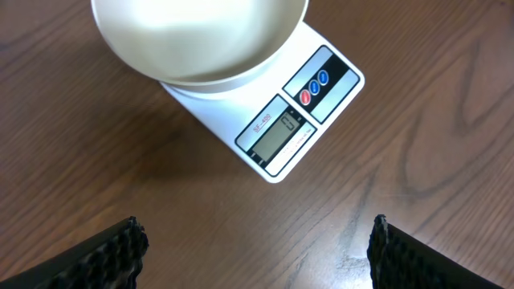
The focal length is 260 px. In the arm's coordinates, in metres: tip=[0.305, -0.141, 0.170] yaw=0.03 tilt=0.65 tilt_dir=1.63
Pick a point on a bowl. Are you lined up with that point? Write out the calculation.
Bowl: pixel (201, 40)
Going straight down, the gripper lands at: (262, 210)
Gap right in the image ≈ -0.060 m
Gap up in the image ≈ 0.164 m
Image right, in the arm's axes = (cos(yaw), sin(yaw)) = (cos(0.03), sin(0.03)) = (1.000, 0.030)
Image up, in the arm's axes = (-sin(yaw), cos(yaw)) = (-0.030, 1.000)
Move = gap right × image right + gap up × image up = -0.060 × (1.000, 0.030) + 0.164 × (-0.030, 1.000) = (-0.065, 0.162) m
Goal = tip + move = (0.305, -0.141) + (-0.065, 0.162) = (0.240, 0.021) m
Length of the move = √((-0.065)² + 0.162²) = 0.175 m
Lined up (within 0.02 m)? 0.175 ≥ 0.02, so no
